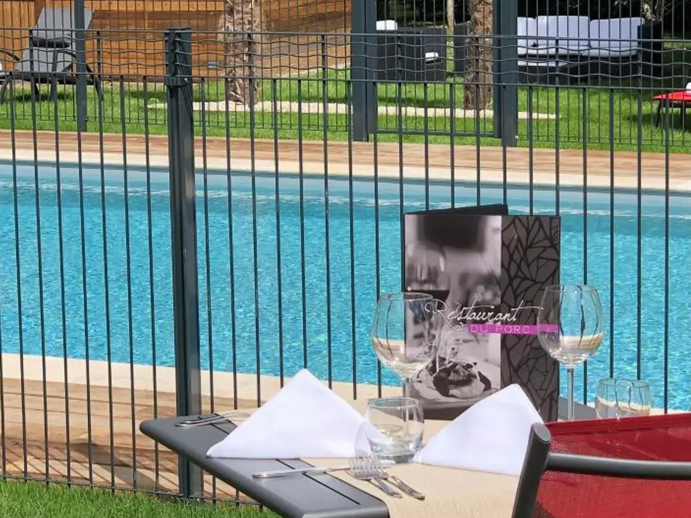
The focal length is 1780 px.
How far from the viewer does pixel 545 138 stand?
14760 mm

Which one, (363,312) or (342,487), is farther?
(363,312)

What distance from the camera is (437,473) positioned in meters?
3.22

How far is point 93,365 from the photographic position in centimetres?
743

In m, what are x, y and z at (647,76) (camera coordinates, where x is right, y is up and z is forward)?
(0.82, 0.49, 4.77)

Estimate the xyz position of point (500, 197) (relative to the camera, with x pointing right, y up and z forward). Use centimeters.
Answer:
(102, 40, 1169)

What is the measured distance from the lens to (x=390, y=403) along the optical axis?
3339 millimetres

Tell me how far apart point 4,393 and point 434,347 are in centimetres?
379

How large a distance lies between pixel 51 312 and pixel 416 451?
27.1 ft

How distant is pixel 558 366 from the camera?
3.78 m

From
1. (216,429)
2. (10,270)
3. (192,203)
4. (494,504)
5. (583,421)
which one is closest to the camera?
(583,421)

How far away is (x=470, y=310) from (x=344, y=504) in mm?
718

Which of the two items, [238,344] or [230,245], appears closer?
[230,245]

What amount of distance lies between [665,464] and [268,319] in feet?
27.5

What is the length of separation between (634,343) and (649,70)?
7.64m

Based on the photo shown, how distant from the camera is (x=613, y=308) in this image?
5.61 meters

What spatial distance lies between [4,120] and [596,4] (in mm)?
8202

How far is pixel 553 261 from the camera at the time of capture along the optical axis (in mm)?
3660

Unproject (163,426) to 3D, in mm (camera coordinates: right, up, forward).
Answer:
(-373, -344, 3692)

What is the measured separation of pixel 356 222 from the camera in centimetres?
1352

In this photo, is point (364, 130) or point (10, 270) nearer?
point (364, 130)

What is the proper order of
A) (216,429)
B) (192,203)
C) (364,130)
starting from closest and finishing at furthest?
1. (216,429)
2. (192,203)
3. (364,130)

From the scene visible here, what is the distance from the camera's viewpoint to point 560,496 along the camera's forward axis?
7.66 feet
